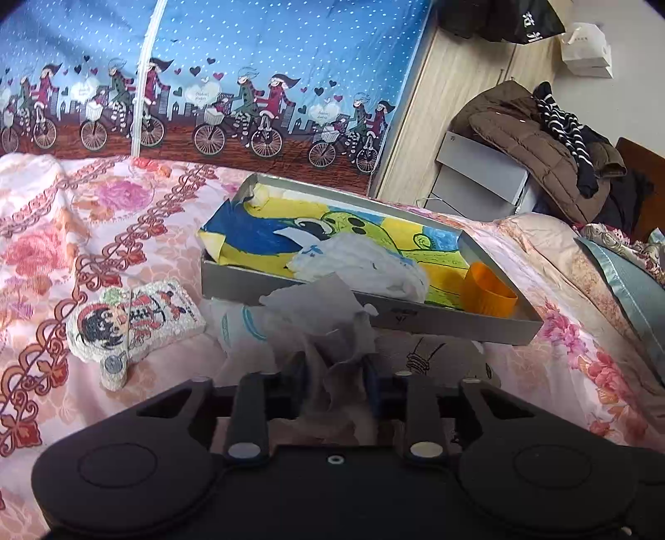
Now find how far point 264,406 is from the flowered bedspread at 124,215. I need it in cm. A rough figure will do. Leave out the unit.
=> 34
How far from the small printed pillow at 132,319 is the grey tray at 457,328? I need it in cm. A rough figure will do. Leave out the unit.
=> 28
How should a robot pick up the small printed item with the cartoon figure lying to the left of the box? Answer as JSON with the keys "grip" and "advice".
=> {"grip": "gentle pinch", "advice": "Close the jaws softly around its middle and lift straight up, taking care not to catch the bedspread beneath it."}
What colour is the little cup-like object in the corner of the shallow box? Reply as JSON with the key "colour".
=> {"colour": "orange"}
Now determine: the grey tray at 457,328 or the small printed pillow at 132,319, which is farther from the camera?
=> grey tray
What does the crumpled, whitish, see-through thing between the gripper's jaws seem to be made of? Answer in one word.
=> Plastic
